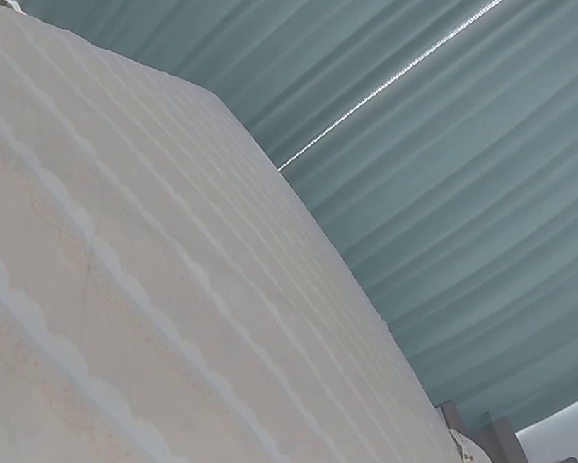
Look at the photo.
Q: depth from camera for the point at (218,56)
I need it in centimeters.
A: 146.7 centimeters.
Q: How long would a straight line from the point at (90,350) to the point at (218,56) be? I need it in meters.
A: 1.537 meters.
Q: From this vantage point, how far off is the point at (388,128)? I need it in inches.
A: 56.8 inches.
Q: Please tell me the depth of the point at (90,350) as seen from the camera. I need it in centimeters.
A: 15.6 centimeters.
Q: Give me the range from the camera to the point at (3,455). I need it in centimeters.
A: 8.7 centimeters.
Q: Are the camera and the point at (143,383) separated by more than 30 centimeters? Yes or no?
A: No.
